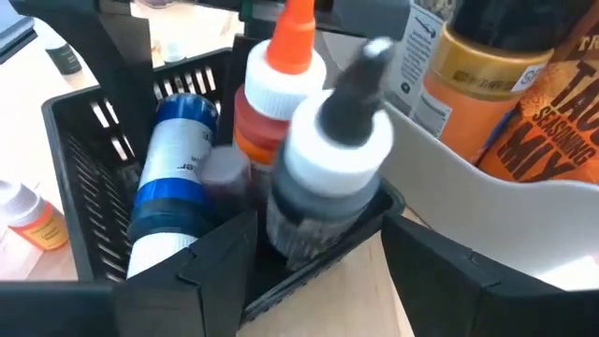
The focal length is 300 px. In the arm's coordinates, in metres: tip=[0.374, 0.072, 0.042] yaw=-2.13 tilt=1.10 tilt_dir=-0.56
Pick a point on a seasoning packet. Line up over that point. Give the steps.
Seasoning packet: at (552, 103)
Going straight down, the gripper lands at: (326, 222)
Gap right in the image ≈ 0.103 m
Gap up in the image ≈ 0.052 m
Image right, in the arm's axes = (cos(yaw), sin(yaw)) = (cos(-2.13), sin(-2.13)) = (-0.531, -0.848)
Image up, in the arm's axes = (-sin(yaw), cos(yaw)) = (0.848, -0.531)
Move = gap right × image right + gap up × image up = 0.103 × (-0.531, -0.848) + 0.052 × (0.848, -0.531) = (-0.011, -0.115) m
New position = tip + move = (0.374, 0.072) + (-0.011, -0.115) = (0.363, -0.043) m
Distance to move = √((-0.011)² + (-0.115)²) = 0.116 m
Lined up to begin with (within 0.02 m)? 0.116 ≥ 0.02, so no
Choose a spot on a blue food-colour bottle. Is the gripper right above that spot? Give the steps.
Blue food-colour bottle: at (173, 177)
Going straight down, the gripper lands at: (326, 222)
Gap right in the image ≈ -0.061 m
Gap up in the image ≈ 0.020 m
Image right, in the arm's axes = (cos(yaw), sin(yaw)) = (cos(-2.13), sin(-2.13)) = (-0.531, -0.848)
Image up, in the arm's axes = (-sin(yaw), cos(yaw)) = (0.848, -0.531)
Move = gap right × image right + gap up × image up = -0.061 × (-0.531, -0.848) + 0.020 × (0.848, -0.531) = (0.049, 0.041) m
New position = tip + move = (0.374, 0.072) + (0.049, 0.041) = (0.423, 0.113) m
Distance to move = √(0.049² + 0.041²) = 0.064 m
Lined up (within 0.02 m)? 0.064 ≥ 0.02, so no
